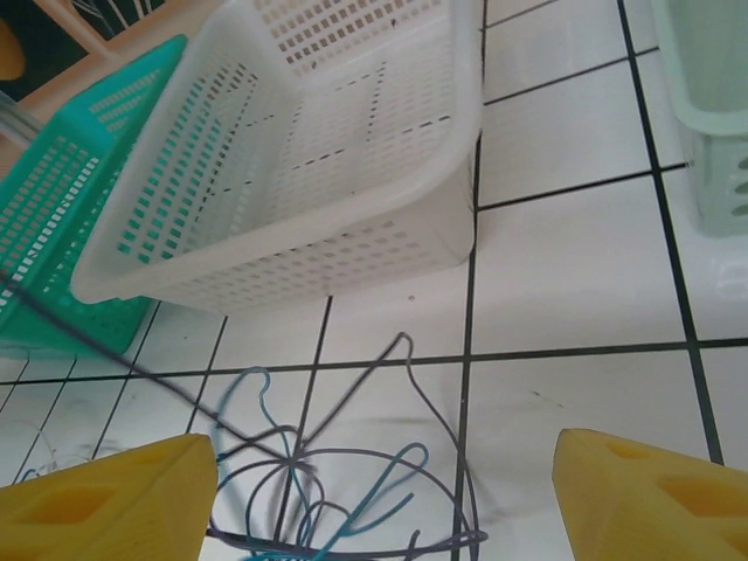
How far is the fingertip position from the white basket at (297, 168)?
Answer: 36.2 centimetres.
